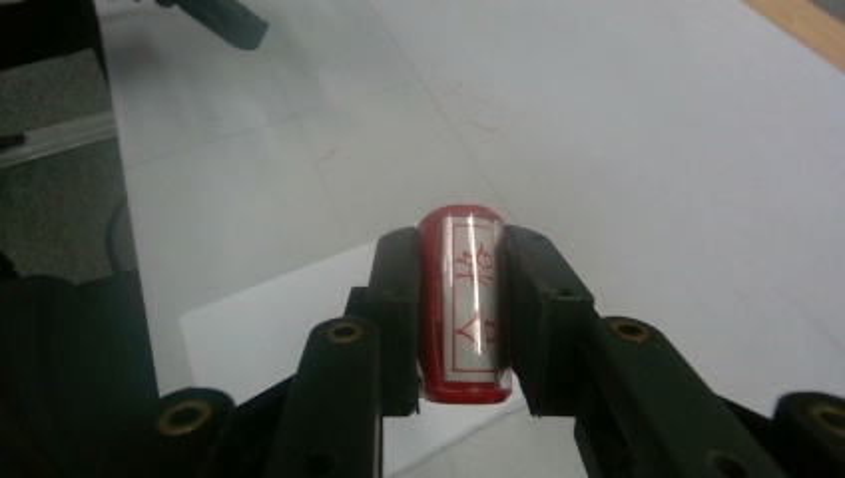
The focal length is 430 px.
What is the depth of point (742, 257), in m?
0.242
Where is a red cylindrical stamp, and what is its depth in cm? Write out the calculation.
Pixel: (465, 357)
Edge pixels: (464, 206), (464, 403)
Size in the image = 403 - 206 = 197 px
Actual size: about 4.4 cm
Depth = focal length * actual size / size in the image = 430 * 4.4 / 197 = 9.6 cm
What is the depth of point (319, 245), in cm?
23.7
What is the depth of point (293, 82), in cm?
29.9
